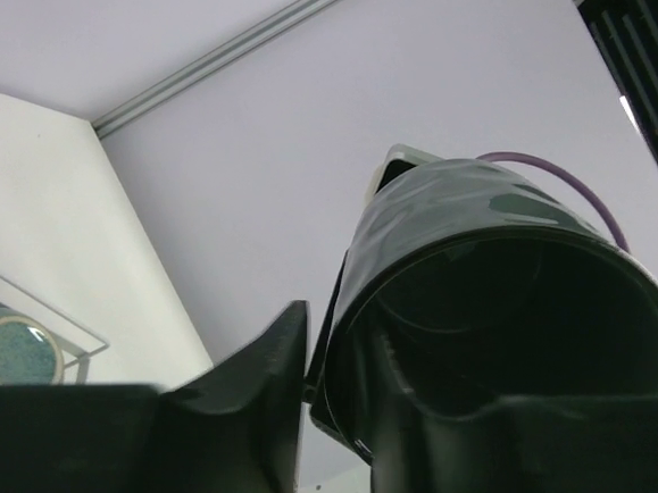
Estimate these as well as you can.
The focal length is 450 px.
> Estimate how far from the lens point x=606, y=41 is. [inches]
92 in.
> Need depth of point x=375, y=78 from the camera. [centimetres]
87 cm.
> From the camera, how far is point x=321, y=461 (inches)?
37 in.
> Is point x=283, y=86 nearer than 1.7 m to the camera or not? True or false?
True.
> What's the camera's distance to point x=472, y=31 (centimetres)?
84 cm.
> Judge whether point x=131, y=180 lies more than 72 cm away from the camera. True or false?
True.
